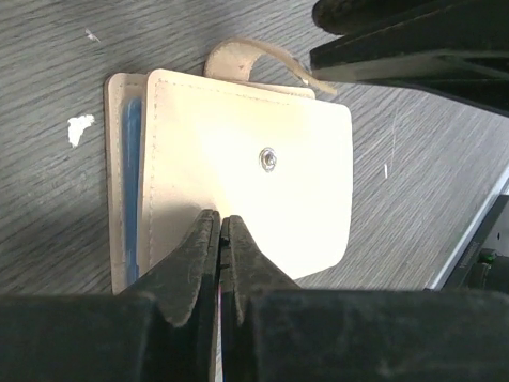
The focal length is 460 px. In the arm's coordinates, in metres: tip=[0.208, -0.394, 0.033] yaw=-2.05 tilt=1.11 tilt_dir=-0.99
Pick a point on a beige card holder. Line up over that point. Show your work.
Beige card holder: at (243, 176)
Going straight down, the gripper lands at: (184, 219)
Gap right in the picture: about 0.015 m
Gap up in the picture: about 0.015 m
Picture right, in the arm's axes = (cos(yaw), sin(yaw)) = (cos(-2.05), sin(-2.05)) = (-0.461, -0.887)
Picture up, in the arm's axes = (-sin(yaw), cos(yaw)) = (0.887, -0.461)
Move = gap right * picture right + gap up * picture up = 0.015 * (-0.461, -0.887) + 0.015 * (0.887, -0.461) = (0.006, -0.020) m
Goal = tip + move = (0.208, -0.394) + (0.006, -0.020) = (0.214, -0.414) m
Length of the move = sqrt(0.006^2 + (-0.020)^2) = 0.021 m
Lined up to begin with (within 0.02 m)? 0.021 >= 0.02, so no
